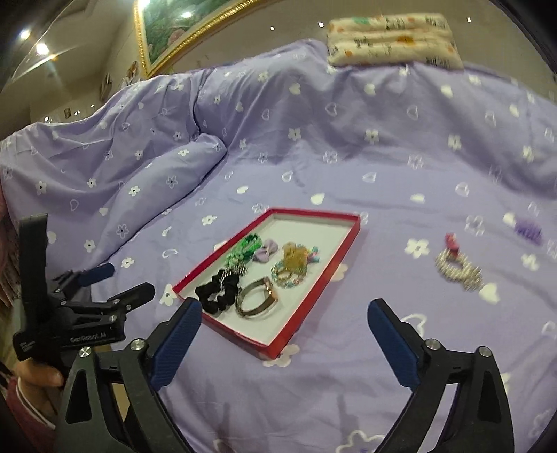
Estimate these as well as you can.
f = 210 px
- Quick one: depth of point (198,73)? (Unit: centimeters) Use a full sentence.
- The distance from the camera to point (198,73) is 79.0 centimeters.
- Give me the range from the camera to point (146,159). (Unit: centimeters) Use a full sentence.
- Point (146,159) has a depth from the camera of 71.8 centimeters.
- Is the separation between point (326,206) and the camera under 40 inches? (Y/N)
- Y
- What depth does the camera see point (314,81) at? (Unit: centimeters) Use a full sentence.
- The depth of point (314,81) is 51.5 centimeters.
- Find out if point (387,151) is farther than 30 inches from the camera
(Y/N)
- N
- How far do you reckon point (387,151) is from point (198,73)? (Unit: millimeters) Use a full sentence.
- Point (198,73) lies at a distance from point (387,151) of about 990 millimeters.
